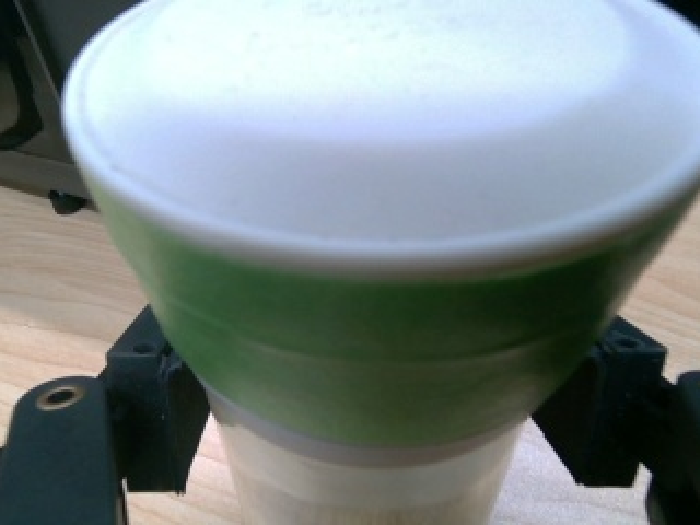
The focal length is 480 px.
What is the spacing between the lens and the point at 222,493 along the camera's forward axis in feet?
0.504

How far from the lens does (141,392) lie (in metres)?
0.068

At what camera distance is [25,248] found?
0.237 metres

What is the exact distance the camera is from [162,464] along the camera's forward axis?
70 mm

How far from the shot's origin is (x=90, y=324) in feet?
0.675

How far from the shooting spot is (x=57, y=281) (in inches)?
8.75

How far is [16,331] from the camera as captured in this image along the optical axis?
20.3 centimetres
